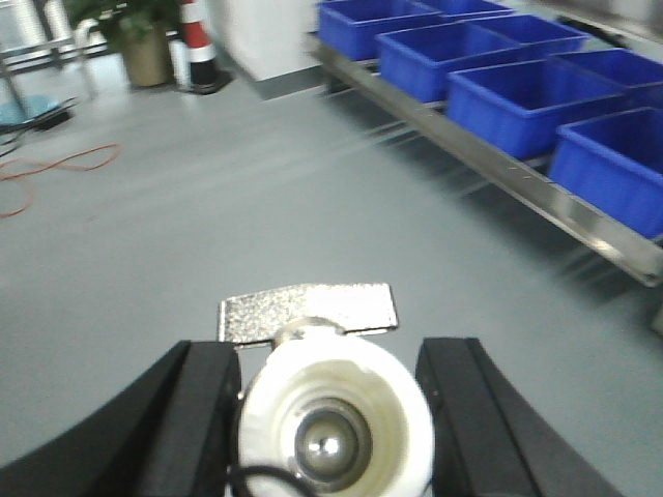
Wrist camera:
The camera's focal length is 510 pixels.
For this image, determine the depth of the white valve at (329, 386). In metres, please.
Maybe 0.11 metres.
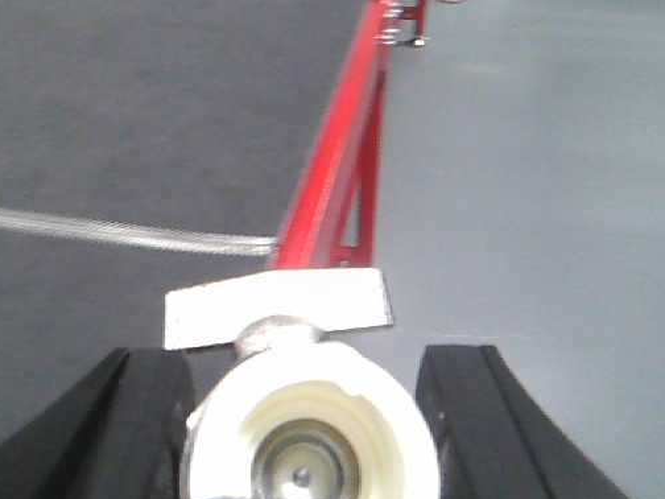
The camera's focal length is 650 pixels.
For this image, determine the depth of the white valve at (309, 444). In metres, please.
Maybe 0.12 metres.
